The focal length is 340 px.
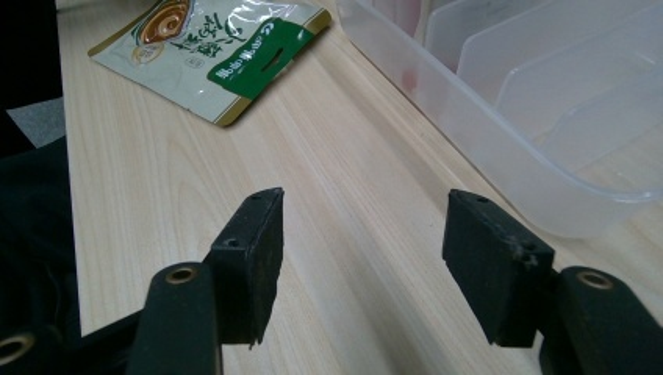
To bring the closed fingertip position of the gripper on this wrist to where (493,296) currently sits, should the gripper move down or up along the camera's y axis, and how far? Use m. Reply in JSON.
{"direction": "down", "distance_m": 0.018}

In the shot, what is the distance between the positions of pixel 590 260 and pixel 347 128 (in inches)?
5.44

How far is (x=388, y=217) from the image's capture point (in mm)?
173

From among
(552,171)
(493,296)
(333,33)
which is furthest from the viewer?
(333,33)

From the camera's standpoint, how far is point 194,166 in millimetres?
212

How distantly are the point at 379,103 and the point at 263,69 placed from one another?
0.09 metres

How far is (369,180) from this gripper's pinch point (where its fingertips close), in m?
0.08

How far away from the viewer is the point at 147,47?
293 millimetres

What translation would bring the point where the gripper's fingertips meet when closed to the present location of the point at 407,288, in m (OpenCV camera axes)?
(0.025, 0.039, 0.041)

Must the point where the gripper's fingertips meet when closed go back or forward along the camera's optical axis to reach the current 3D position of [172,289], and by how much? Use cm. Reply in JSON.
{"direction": "back", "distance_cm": 5.0}

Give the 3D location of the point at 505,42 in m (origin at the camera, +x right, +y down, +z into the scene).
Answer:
(0.079, -0.066, 0.153)

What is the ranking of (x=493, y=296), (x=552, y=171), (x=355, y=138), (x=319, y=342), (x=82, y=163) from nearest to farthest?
1. (x=493, y=296)
2. (x=552, y=171)
3. (x=319, y=342)
4. (x=355, y=138)
5. (x=82, y=163)

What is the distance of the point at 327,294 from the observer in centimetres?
15.7

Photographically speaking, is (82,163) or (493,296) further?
(82,163)

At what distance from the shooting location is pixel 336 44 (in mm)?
257

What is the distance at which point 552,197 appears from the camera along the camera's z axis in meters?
0.13

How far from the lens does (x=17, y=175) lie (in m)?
0.28

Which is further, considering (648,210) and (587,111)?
(648,210)

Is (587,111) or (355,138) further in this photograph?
(355,138)

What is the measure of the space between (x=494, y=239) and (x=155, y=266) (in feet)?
0.55

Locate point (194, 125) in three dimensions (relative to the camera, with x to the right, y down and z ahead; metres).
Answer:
(-0.094, -0.042, 0.233)

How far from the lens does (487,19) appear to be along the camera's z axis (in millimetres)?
168

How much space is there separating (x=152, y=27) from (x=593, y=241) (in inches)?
14.15

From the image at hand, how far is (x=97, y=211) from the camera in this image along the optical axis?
8.06 inches

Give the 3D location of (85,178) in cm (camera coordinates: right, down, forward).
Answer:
(-16.1, -0.6, 22.1)

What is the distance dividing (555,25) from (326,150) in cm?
13.2

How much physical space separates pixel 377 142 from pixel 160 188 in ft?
0.44
